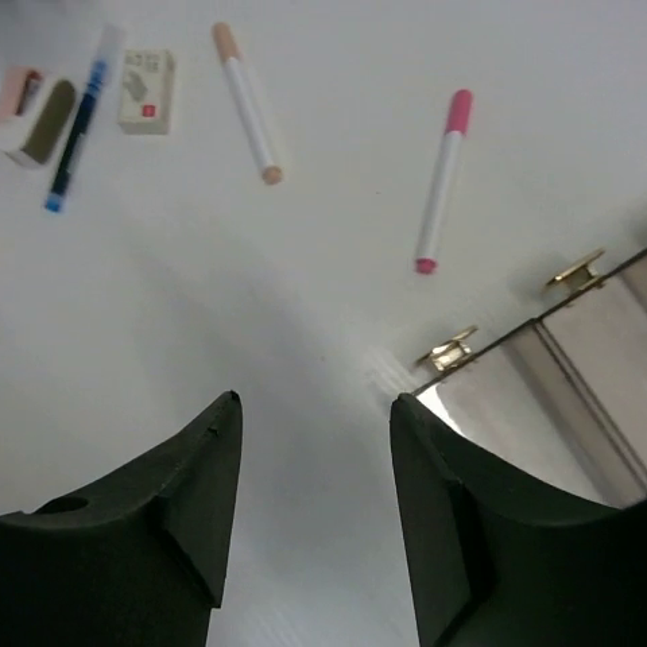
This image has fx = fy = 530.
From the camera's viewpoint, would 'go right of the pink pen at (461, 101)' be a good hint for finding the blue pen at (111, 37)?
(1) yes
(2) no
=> 2
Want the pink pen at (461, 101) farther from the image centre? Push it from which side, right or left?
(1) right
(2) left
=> 2
